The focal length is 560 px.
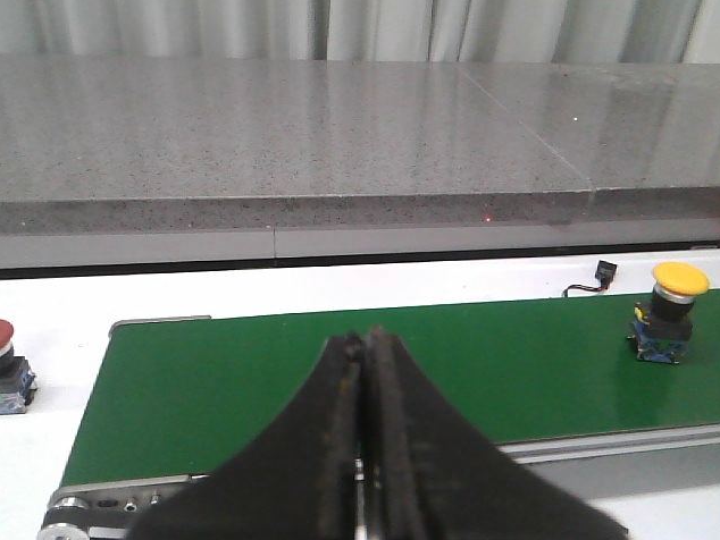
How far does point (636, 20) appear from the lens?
1.198m

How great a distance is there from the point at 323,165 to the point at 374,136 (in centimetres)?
12.4

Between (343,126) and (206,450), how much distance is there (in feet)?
1.786

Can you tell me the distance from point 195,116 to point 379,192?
0.340 m

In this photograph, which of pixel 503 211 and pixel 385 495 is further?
pixel 503 211

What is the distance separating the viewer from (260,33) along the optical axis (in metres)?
1.094

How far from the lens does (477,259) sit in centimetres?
69.1

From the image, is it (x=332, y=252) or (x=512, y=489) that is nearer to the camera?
(x=512, y=489)

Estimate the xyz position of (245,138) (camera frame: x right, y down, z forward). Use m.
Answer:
(-0.151, -0.174, 0.733)

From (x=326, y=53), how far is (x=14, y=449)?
93.2 cm

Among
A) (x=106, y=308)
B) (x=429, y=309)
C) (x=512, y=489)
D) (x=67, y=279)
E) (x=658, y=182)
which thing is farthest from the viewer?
(x=658, y=182)

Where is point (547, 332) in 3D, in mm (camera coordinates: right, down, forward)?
(156, 52, 467)

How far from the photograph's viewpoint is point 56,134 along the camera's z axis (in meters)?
0.713

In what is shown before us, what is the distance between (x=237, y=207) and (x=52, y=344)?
0.719ft

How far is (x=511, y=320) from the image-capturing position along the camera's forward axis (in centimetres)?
48.0

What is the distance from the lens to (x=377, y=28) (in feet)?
3.609

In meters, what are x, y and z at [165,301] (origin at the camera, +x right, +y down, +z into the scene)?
(-0.206, 0.033, 0.593)

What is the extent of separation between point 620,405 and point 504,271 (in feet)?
0.929

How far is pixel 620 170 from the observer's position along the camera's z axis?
700mm

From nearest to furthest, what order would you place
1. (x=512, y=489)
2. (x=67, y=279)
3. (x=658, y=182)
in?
(x=512, y=489) < (x=67, y=279) < (x=658, y=182)

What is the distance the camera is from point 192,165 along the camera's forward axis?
0.654 meters

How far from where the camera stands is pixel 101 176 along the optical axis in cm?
61.7

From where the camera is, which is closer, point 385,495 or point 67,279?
point 385,495
